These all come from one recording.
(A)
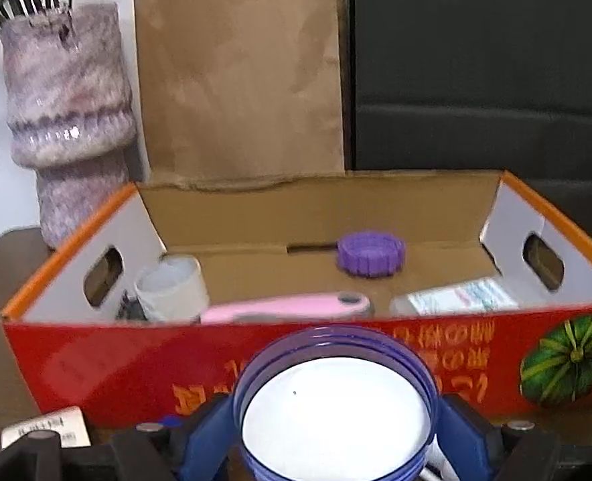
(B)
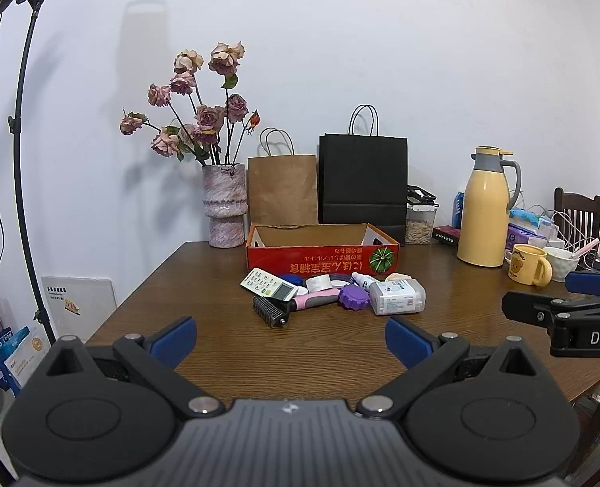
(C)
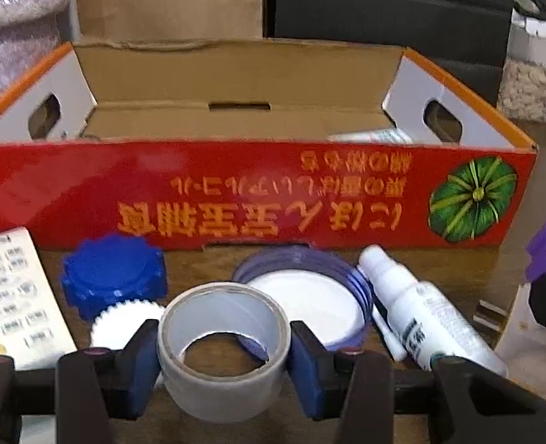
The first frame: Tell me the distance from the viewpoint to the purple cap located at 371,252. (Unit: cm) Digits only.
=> 39
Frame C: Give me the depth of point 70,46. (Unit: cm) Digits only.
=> 38
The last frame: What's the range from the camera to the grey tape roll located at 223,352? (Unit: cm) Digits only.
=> 20
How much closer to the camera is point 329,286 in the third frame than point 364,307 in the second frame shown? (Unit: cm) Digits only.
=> 26
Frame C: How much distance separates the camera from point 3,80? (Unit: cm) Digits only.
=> 41
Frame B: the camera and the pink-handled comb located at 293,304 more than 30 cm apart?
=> Yes.
